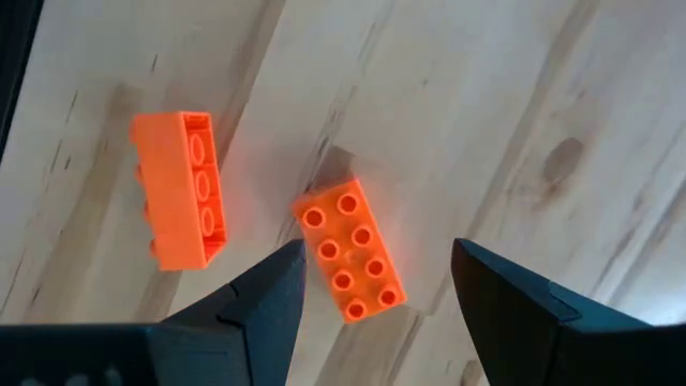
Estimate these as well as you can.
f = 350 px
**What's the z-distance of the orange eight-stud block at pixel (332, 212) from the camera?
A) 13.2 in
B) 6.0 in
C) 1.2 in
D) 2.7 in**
B)

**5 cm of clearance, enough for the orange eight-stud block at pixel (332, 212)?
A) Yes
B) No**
A)

